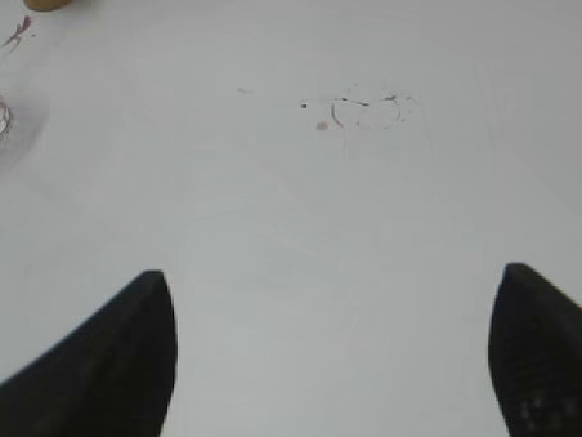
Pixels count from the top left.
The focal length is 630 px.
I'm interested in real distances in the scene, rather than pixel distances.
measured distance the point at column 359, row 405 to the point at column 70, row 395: 26.7 cm.
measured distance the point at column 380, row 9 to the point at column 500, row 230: 22.0 cm.
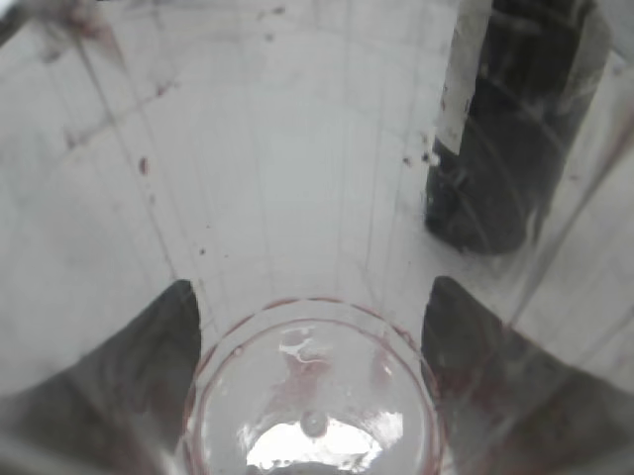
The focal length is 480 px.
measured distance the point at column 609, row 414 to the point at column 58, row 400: 7.9 cm.
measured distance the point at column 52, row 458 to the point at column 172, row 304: 5.0 cm.
